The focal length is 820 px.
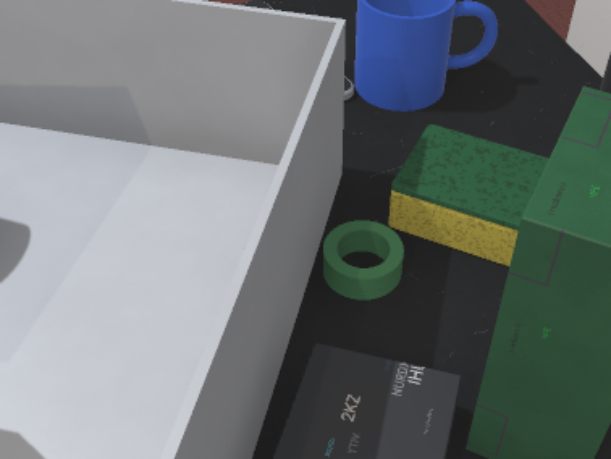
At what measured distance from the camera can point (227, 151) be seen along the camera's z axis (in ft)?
1.887

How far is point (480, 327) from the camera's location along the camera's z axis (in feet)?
1.553

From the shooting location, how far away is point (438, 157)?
1.713 feet

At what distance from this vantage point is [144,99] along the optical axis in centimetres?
56.0

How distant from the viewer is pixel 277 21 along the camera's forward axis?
1.617ft

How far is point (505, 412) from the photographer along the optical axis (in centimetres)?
38.1

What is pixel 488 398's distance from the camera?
380mm

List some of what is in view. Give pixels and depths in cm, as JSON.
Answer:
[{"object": "mug", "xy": [411, 44], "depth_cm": 57.9}, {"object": "box", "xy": [361, 454], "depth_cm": 38.6}]

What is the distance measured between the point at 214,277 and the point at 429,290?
130 millimetres

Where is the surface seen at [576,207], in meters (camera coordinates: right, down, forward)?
(0.101, -0.008, 0.303)

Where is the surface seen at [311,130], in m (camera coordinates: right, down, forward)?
(0.003, -0.052, 0.434)

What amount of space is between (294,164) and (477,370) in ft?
0.512

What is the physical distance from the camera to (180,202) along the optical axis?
54.7 cm
